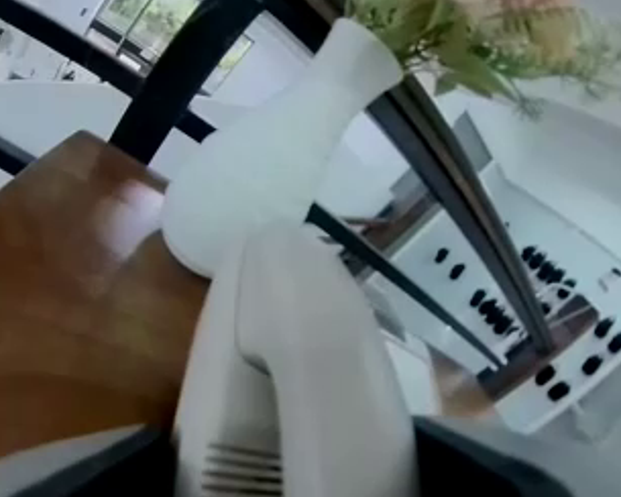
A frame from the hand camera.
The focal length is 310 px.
The scene depth at the spot at (190, 90) is 0.36 metres.
The segment joining the spot at (398, 206) and the spot at (39, 345) has a length of 3.01 metres.
Weighing the spot at (552, 178) against the spot at (398, 206) for camera distance, the nearer is the spot at (398, 206).
Judging by eye, the spot at (546, 190) is 3.99 metres from the camera.
